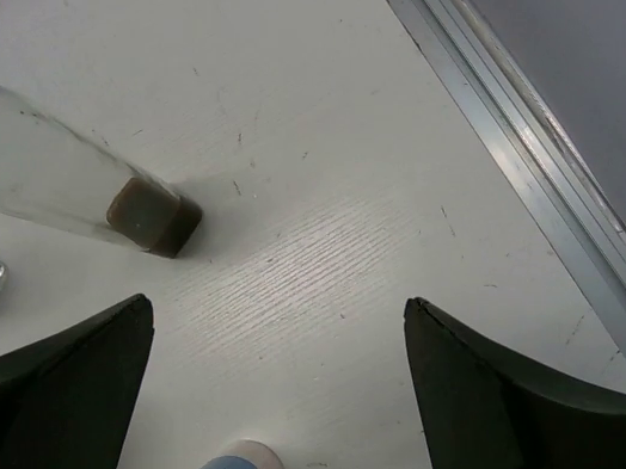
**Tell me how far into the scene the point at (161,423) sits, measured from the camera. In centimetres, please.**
37.1 cm

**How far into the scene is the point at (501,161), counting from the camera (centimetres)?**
37.4 cm

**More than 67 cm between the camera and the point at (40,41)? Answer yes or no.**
No

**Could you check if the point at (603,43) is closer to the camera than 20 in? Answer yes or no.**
Yes

